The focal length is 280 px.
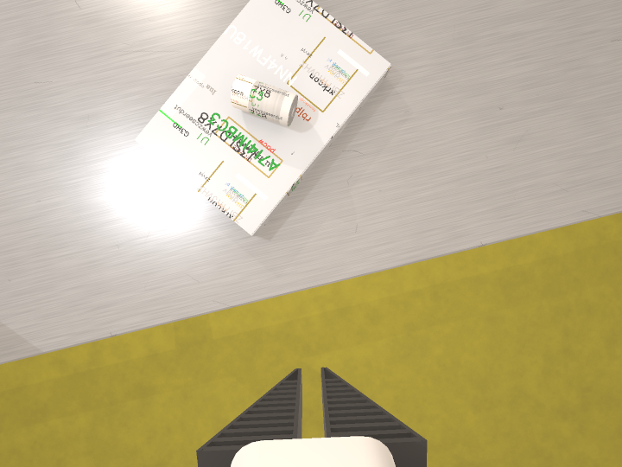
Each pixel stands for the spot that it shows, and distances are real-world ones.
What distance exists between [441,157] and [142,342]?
102.5 centimetres

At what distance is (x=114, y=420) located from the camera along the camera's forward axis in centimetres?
90.8

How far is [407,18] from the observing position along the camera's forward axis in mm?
270

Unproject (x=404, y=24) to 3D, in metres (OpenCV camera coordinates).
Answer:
(0.090, -0.201, 0.270)

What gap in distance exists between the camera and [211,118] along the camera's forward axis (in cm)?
24.8

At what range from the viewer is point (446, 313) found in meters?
0.91

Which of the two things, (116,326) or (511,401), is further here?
(511,401)

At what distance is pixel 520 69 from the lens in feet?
0.88

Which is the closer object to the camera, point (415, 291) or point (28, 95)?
point (28, 95)

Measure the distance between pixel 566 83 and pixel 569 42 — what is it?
0.130 feet

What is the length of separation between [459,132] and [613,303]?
1.12 m

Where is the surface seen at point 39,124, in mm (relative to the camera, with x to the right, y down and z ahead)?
(-260, -104, 268)

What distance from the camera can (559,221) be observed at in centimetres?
26.7

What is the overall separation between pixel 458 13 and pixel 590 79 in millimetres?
142

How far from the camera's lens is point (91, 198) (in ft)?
0.88

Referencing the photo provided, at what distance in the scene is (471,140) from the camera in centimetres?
26.8

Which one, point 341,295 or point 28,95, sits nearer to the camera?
point 28,95
